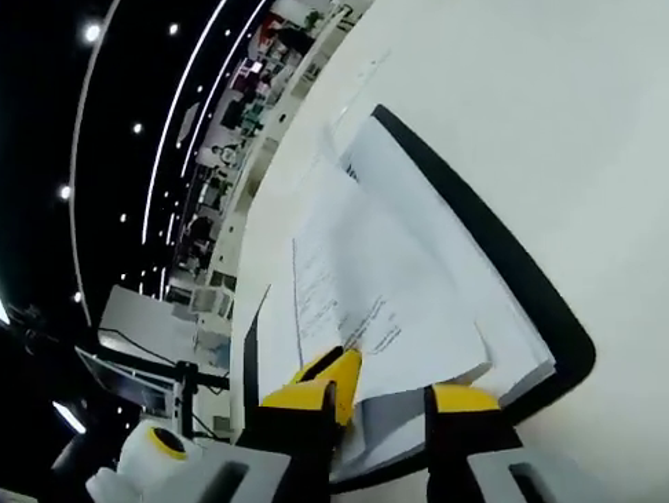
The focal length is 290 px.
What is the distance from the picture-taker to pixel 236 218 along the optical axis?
260.5cm

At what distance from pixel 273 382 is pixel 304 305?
0.121 meters

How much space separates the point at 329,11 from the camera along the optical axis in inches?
152.40

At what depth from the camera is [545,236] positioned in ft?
0.322

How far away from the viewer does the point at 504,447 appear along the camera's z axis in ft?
0.180

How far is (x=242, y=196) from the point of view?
285.2 cm

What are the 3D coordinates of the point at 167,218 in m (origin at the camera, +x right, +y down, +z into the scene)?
(-3.586, -0.708, 5.431)

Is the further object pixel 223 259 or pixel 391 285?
pixel 223 259

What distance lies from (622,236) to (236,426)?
0.627 metres

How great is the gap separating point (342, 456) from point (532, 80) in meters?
0.264

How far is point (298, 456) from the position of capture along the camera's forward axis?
62mm

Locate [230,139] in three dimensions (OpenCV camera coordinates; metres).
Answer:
(-2.344, -2.432, 5.795)

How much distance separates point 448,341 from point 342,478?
13.8 cm

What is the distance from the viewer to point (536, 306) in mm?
93

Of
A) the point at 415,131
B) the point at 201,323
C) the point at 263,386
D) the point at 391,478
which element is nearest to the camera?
the point at 391,478

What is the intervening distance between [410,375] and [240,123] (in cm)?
601.5

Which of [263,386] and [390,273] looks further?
[263,386]

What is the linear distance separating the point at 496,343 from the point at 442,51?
0.266m

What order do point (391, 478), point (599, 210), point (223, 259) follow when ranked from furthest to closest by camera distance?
point (223, 259) > point (391, 478) > point (599, 210)

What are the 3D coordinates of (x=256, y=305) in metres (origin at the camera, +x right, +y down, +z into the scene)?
(-0.148, 0.099, 0.528)

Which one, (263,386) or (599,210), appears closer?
(599,210)

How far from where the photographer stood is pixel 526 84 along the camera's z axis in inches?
4.85

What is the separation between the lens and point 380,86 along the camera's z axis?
0.323 metres
